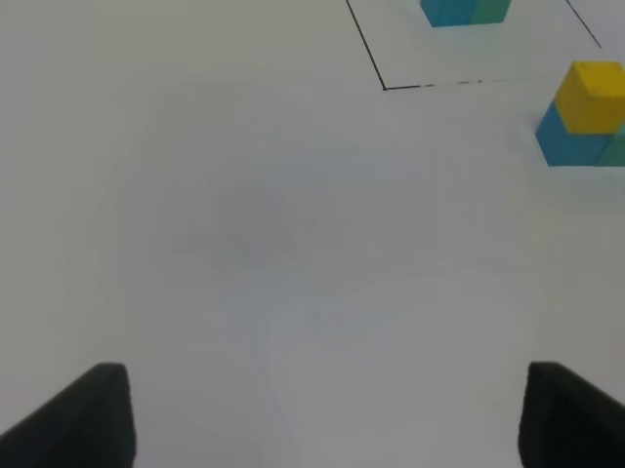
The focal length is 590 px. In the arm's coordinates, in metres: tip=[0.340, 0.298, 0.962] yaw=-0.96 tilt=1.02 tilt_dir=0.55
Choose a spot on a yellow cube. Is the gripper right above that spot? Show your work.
Yellow cube: at (591, 93)
Where the gripper would land: below the image
Offset right in the image ~ 0.218 m
Offset up in the image ~ 0.295 m
Image right, in the arm's axes = (cos(yaw), sin(yaw)) = (cos(-0.96), sin(-0.96)) = (0.574, -0.819)
Image up, in the arm's axes = (-sin(yaw), cos(yaw)) = (0.819, 0.574)
Move = offset right * image right + offset up * image up = 0.218 * (0.574, -0.819) + 0.295 * (0.819, 0.574) = (0.367, -0.009) m
Target = tip + move = (0.340, 0.298) + (0.367, -0.009) = (0.707, 0.289) m
Length of the move = sqrt(0.367**2 + (-0.009)**2) = 0.367 m
Lined up (within 0.02 m)? 0.367 >= 0.02, so no
